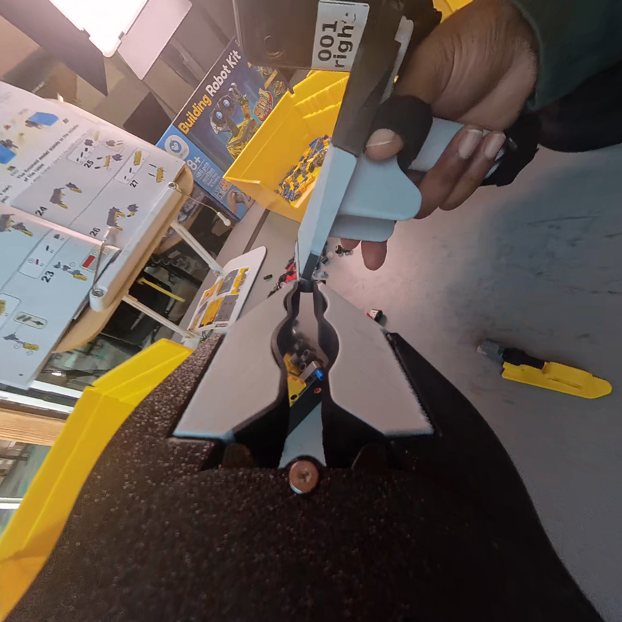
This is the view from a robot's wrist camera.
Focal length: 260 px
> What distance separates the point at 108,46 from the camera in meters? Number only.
0.52
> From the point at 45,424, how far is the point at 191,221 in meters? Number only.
1.74
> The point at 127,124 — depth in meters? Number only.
1.40
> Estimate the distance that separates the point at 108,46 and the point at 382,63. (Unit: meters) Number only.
0.73
